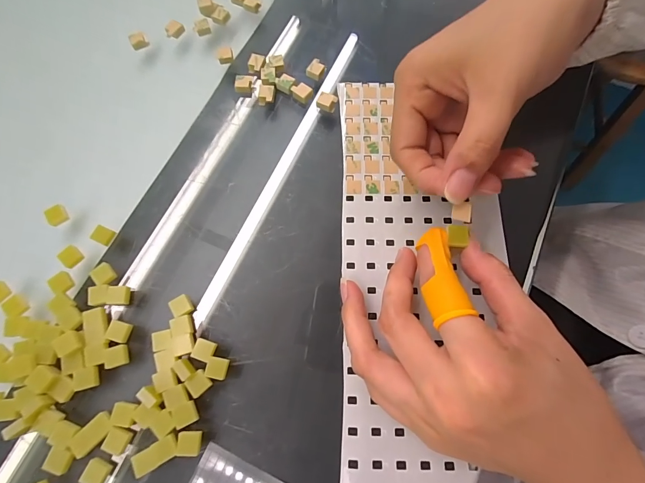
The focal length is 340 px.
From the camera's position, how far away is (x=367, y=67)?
42.58 inches

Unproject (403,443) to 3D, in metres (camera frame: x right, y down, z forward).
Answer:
(0.041, 0.102, 0.170)

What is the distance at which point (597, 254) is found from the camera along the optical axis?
33.2 cm

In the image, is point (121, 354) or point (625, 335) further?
point (625, 335)

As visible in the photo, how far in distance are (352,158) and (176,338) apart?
0.151 meters

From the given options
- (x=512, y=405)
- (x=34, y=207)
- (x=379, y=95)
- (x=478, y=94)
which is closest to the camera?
(x=512, y=405)

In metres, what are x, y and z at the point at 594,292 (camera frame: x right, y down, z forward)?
(0.248, 0.046, 0.308)

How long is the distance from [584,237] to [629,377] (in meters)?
0.138

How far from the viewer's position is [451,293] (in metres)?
0.148

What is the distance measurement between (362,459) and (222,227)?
0.902 metres

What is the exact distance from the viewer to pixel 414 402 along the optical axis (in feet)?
0.491

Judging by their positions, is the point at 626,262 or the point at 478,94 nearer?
the point at 478,94

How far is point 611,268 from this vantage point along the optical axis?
12.33 inches

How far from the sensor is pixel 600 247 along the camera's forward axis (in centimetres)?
33.4

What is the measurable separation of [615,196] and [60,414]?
1516 millimetres

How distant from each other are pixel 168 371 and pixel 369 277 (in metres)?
0.121

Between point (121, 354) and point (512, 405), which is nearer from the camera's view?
point (512, 405)

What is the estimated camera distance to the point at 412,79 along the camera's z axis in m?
0.166

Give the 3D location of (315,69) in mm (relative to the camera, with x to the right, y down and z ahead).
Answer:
(-5, -122, 238)

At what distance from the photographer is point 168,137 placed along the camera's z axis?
1043 millimetres

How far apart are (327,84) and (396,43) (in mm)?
247

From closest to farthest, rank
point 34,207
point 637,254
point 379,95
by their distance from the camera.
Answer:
point 379,95 < point 637,254 < point 34,207

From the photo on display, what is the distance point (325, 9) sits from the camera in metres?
1.090
